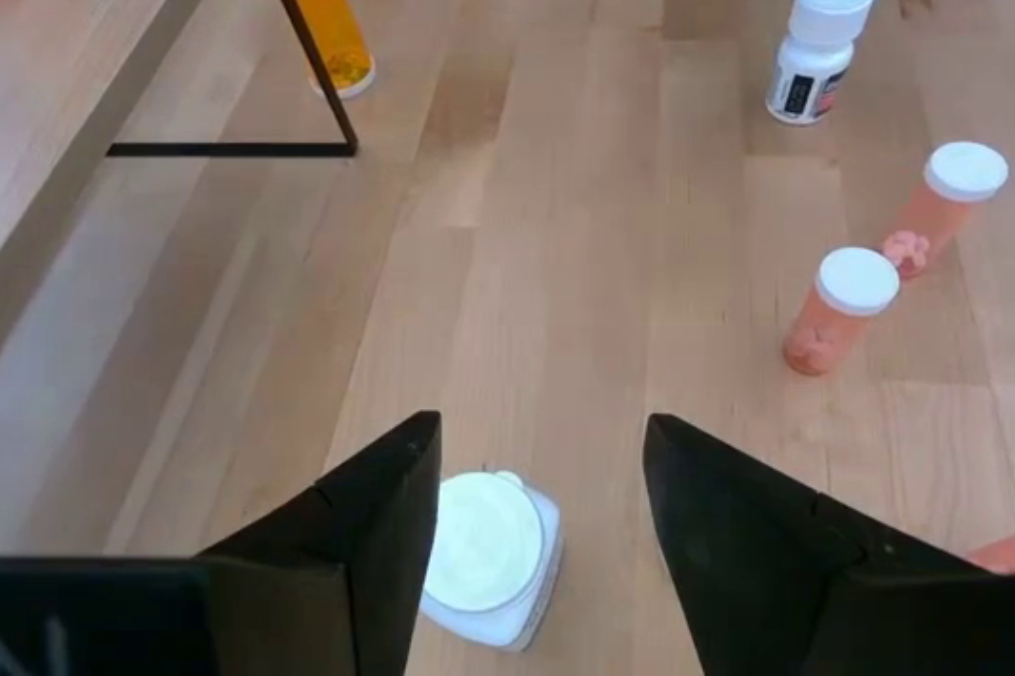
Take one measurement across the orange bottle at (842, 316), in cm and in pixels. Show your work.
Physical size ≈ 2.6 cm
Edge pixels: (812, 290), (861, 332)
Size in the image = √((861 - 812)² + (332 - 290)²) = 65 px
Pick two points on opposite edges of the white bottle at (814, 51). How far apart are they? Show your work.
Physical size ≈ 3.6 cm
Edge pixels: (784, 42), (849, 63)
Size in the image = √((849 - 784)² + (63 - 42)²) = 68 px
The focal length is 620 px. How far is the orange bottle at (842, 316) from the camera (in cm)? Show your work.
Distance from the camera = focal length · physical size / size in the image = 620 · 2.6 / 65 = 24.8 cm
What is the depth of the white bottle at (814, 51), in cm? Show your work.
Distance from the camera = focal length · physical size / size in the image = 620 · 3.6 / 68 = 32.8 cm
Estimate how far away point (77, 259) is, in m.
0.385
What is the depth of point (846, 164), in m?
0.343
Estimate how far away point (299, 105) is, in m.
0.438
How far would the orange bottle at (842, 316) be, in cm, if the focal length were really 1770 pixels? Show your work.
Distance from the camera = focal length · physical size / size in the image = 1770 · 2.6 / 65 = 70.8 cm
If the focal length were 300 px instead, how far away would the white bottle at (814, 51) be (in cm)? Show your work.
Distance from the camera = focal length · physical size / size in the image = 300 · 3.6 / 68 = 15.9 cm
